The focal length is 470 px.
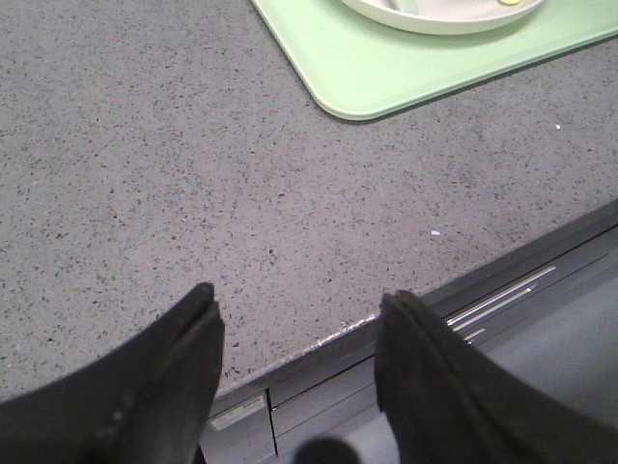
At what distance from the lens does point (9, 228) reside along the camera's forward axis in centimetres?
29.1

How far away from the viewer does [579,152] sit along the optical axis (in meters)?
0.337

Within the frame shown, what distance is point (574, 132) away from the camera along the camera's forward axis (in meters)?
0.347

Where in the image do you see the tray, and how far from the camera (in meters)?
(386, 68), 0.372 meters

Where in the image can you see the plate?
[435, 12]

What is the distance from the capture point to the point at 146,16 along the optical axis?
15.75 inches

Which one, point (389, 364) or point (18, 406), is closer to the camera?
point (18, 406)

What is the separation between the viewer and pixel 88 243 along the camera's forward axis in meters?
0.287

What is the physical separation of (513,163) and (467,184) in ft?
0.128

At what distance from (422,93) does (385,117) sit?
34 mm

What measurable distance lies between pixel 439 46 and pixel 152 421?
0.377 meters

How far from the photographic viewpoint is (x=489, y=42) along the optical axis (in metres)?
0.392

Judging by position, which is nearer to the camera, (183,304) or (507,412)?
(507,412)

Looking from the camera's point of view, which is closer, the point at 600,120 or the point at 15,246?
the point at 15,246

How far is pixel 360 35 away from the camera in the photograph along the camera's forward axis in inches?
15.44

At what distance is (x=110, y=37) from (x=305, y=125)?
0.181 meters

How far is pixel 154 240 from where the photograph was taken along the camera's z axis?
0.290 meters

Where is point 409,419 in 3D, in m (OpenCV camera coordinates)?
(0.021, 0.043, 0.098)

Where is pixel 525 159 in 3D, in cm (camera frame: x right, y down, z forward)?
(15.1, -3.6, 33.3)
